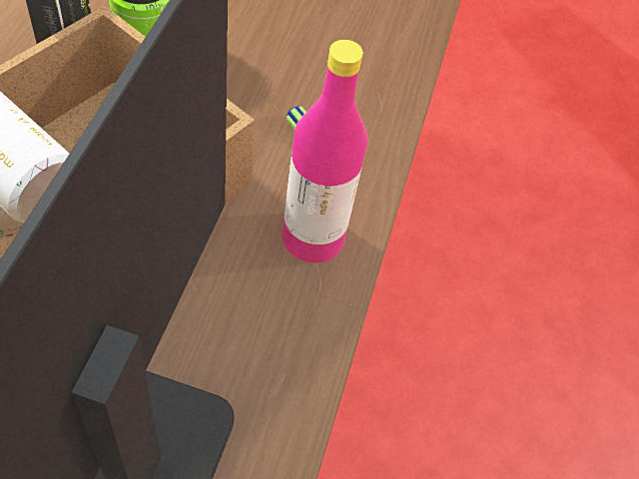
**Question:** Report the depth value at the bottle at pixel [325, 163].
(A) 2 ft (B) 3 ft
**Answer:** (B)

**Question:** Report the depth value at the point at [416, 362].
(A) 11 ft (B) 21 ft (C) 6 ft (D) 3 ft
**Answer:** (C)

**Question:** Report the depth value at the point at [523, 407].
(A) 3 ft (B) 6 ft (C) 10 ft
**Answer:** (B)

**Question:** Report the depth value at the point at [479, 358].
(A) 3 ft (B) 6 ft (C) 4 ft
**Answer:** (B)

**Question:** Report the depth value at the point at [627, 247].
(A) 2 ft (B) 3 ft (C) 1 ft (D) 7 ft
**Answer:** (D)

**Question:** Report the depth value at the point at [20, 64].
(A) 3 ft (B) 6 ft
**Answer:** (A)

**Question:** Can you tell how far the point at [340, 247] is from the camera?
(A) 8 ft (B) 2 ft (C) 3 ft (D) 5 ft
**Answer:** (C)

